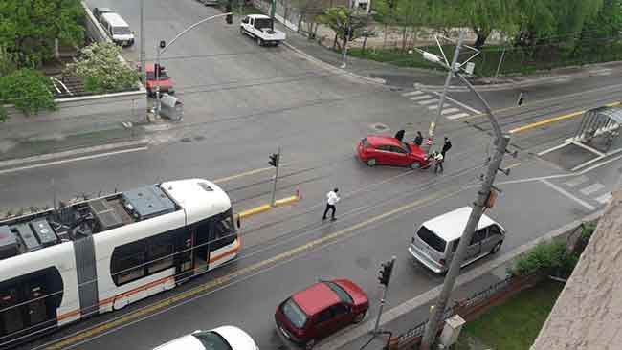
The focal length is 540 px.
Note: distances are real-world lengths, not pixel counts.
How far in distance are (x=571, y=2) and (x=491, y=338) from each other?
37026 mm

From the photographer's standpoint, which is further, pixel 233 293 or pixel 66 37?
pixel 66 37

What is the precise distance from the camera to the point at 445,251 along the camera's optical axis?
19.4 metres

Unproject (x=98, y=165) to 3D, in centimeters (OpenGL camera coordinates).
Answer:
(-944, 40, -2409)

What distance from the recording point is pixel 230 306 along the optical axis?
1731cm

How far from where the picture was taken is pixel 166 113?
29.6 m

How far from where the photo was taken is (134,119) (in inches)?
1120

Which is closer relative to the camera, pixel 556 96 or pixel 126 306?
pixel 126 306

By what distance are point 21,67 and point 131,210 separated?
18293 mm

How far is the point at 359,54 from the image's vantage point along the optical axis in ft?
147

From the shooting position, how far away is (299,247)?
20469 millimetres

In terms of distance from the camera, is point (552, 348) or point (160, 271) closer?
point (552, 348)

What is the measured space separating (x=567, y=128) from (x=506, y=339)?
23.4 meters

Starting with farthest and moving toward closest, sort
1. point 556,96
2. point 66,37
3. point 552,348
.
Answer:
point 556,96 → point 66,37 → point 552,348

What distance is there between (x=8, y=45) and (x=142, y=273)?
18.1m

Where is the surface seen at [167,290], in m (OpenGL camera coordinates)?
(-4.55, -3.67, -17.27)

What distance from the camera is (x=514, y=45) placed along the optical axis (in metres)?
49.2

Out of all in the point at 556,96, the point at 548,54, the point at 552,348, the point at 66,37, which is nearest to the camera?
the point at 552,348

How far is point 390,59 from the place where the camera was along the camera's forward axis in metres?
44.2

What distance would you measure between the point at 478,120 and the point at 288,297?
75.5 feet

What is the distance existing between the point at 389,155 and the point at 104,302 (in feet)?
51.7

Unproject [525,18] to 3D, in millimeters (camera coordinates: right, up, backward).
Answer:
(16995, 12377, -42969)

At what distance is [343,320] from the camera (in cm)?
1662
